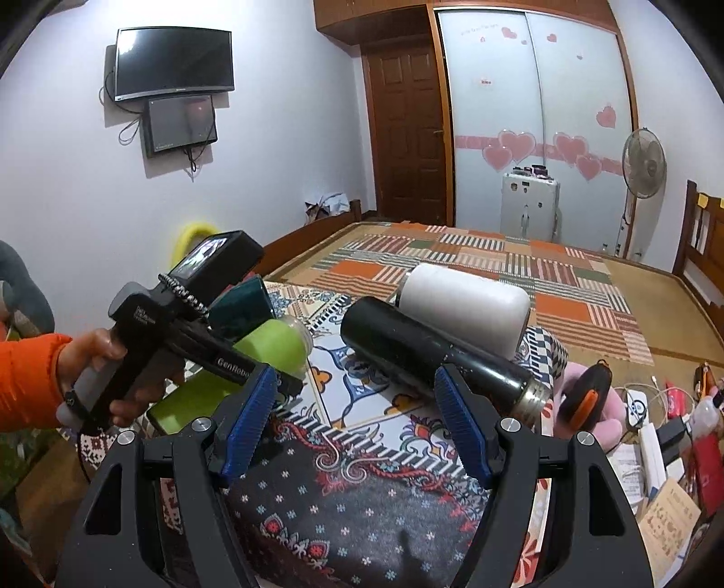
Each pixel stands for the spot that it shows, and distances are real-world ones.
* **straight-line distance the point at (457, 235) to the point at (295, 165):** 1.33 metres
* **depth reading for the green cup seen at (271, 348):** 0.24 metres
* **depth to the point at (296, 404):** 0.25 metres
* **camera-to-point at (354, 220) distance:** 1.53 metres
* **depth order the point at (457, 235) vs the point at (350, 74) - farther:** the point at (350, 74)
